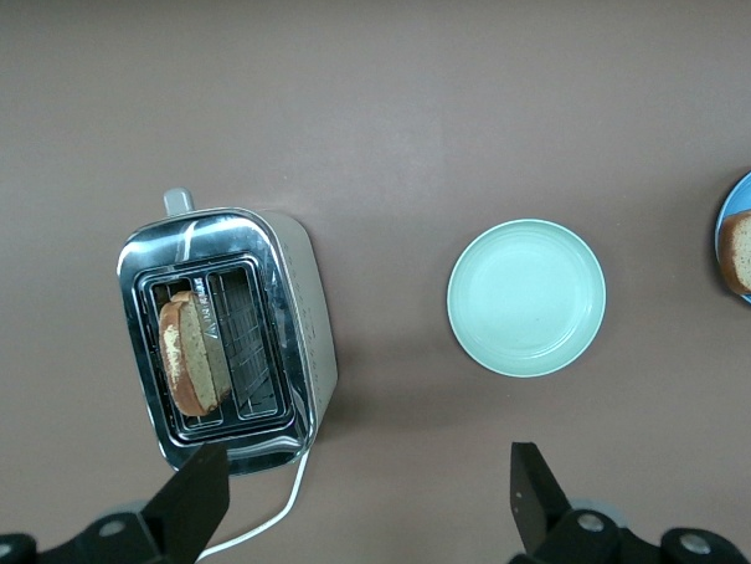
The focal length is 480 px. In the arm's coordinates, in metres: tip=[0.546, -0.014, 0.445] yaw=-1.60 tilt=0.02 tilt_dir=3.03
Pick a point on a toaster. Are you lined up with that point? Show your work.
Toaster: at (246, 262)
Going straight down, the gripper lands at: (394, 280)
Error right in the picture ~ -0.127 m
Error up in the picture ~ 0.042 m
Picture right, in the arm's axes = (cos(yaw), sin(yaw)) = (cos(-1.60), sin(-1.60)) = (-0.029, -1.000)
Picture up, in the arm's axes = (-sin(yaw), cos(yaw)) = (1.000, -0.029)
Move = error right * picture right + error up * picture up = -0.127 * (-0.029, -1.000) + 0.042 * (1.000, -0.029) = (0.046, 0.126) m
Goal = tip + move = (0.546, -0.014) + (0.046, 0.126) = (0.592, 0.112) m
Length of the move = sqrt(0.046**2 + 0.126**2) = 0.134 m
Lined up (within 0.02 m)? 0.134 >= 0.02, so no
